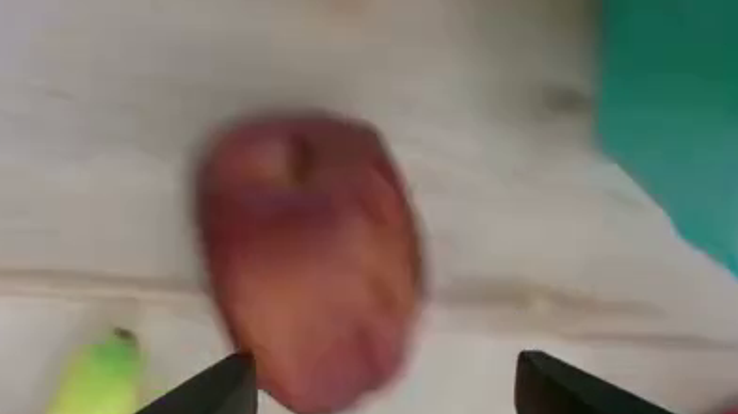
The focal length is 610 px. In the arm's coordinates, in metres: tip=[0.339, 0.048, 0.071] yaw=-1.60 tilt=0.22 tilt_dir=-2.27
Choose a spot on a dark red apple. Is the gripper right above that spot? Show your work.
Dark red apple: at (307, 226)
Spot straight below the gripper: (349, 267)
Error right in the picture ~ -0.009 m
Error up in the picture ~ 0.009 m
Picture right, in the arm's axes = (cos(yaw), sin(yaw)) = (cos(-1.60), sin(-1.60)) = (-0.029, -1.000)
Picture up, in the arm's axes = (-sin(yaw), cos(yaw)) = (1.000, -0.029)
Move = error right * picture right + error up * picture up = -0.009 * (-0.029, -1.000) + 0.009 * (1.000, -0.029) = (0.009, 0.009) m
Goal = tip + move = (0.339, 0.048) + (0.009, 0.009) = (0.348, 0.057) m
Distance to move = sqrt(0.009**2 + 0.009**2) = 0.013 m
Lined up (within 0.02 m)? 0.013 < 0.02, so yes
